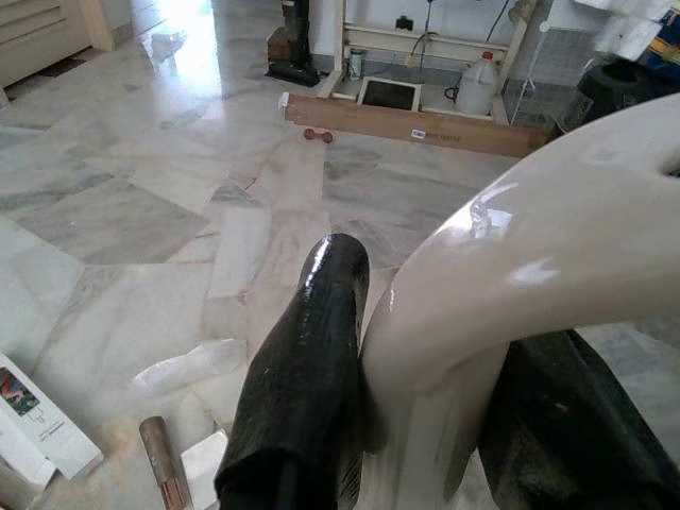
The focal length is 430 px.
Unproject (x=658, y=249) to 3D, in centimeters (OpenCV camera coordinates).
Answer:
(4.9, 0.0, 6.5)

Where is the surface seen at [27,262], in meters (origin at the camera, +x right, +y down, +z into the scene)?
(-0.757, 0.034, 1.044)

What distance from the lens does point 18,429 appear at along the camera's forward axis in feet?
2.353

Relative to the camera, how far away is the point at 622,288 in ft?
0.224

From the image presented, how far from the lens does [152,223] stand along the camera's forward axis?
1181 millimetres

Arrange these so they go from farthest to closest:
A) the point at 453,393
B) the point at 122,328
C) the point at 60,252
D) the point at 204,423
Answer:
the point at 60,252
the point at 122,328
the point at 204,423
the point at 453,393

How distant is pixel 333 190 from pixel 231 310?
1.784 feet

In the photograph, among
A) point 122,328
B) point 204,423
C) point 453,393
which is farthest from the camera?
point 122,328

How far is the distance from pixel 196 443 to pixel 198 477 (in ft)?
0.209

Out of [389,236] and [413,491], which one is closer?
[413,491]

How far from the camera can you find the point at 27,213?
118.2 centimetres

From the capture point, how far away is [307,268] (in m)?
0.091

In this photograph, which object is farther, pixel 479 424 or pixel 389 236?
pixel 389 236

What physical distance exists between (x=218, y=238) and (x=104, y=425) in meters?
0.526

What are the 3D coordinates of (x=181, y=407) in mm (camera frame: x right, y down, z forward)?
(-295, 296, 804)

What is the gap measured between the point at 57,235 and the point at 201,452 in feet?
2.434

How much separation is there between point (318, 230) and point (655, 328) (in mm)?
871

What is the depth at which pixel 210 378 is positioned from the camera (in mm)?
852

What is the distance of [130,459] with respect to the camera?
0.727m

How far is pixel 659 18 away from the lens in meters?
1.103

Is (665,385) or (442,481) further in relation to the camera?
(665,385)

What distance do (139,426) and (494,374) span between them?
2.697ft

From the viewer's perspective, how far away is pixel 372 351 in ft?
0.211
